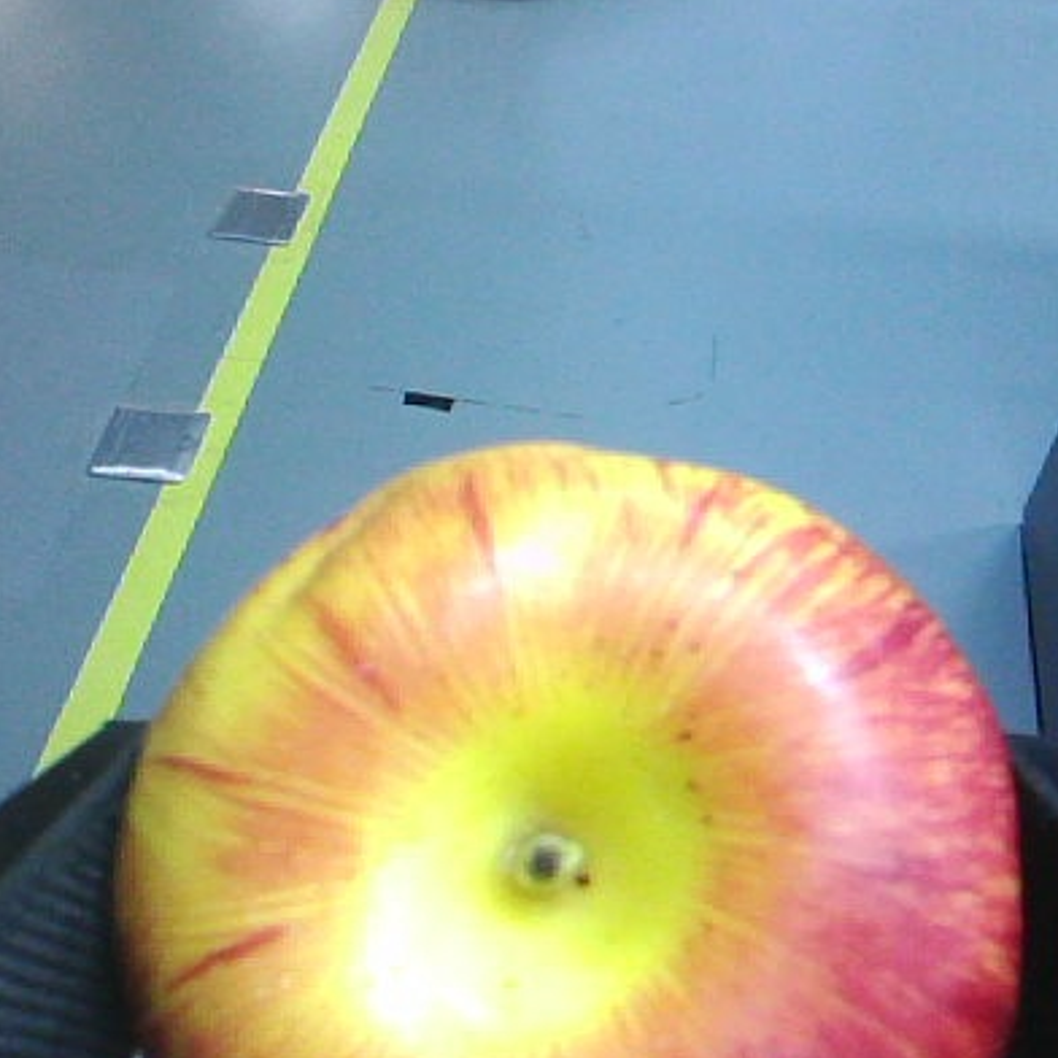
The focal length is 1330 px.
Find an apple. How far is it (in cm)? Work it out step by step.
Pixel: (568, 832)
Opposite edges: (128, 812), (1013, 812)
Apparent size = 1013 - 128 = 885 px
Physical size ≈ 7.2 cm
Distance = focal length · physical size / apparent size = 1330 · 7.2 / 885 = 10.8 cm
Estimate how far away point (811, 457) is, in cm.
164.2
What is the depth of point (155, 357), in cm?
174.8
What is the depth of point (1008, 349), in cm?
176.7
